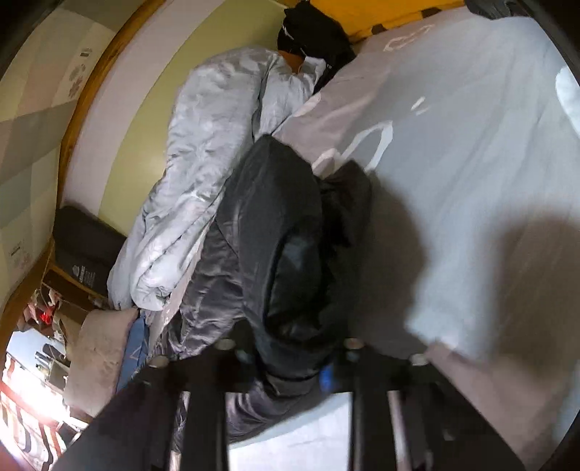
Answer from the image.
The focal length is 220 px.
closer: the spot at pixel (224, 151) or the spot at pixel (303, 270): spot at pixel (303, 270)
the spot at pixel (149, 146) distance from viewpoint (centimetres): 77.0
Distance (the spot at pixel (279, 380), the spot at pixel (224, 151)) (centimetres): 54.1
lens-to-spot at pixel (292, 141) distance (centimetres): 38.7
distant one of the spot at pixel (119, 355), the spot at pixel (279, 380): spot at pixel (119, 355)
